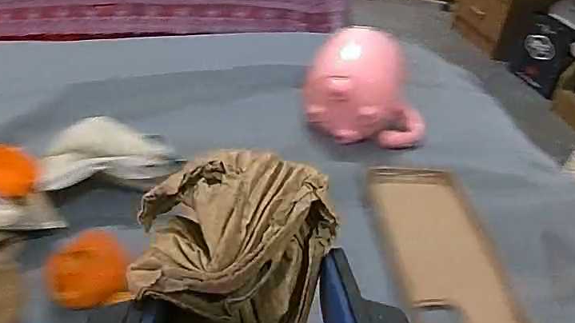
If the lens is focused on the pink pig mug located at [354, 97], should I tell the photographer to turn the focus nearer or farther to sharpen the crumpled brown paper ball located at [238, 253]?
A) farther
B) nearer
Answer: B)
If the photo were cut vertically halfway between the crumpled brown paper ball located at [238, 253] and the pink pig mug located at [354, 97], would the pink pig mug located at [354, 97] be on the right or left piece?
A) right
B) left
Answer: A)
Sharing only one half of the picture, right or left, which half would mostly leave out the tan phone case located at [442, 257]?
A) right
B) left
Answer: B)
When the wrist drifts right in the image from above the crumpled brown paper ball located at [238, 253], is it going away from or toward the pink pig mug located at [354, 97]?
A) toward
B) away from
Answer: A)
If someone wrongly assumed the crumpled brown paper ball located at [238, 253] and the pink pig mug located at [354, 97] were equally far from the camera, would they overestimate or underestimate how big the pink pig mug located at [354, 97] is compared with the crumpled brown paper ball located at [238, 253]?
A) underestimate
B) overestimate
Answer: A)
